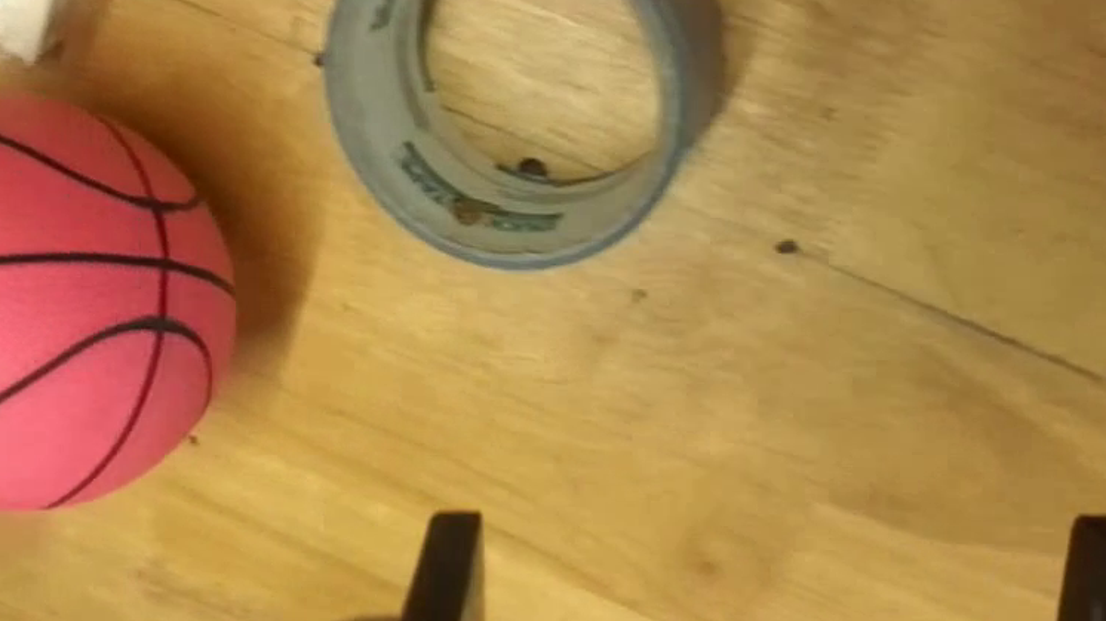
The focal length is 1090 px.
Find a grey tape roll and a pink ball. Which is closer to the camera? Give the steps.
Grey tape roll: pixel (524, 77), depth ~ 30.7 cm
Pink ball: pixel (8, 303), depth ~ 27.5 cm
Depths: 27.5 < 30.7
Answer: pink ball
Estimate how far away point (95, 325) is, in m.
0.29
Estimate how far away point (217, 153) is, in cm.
34.6
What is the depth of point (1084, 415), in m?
0.31
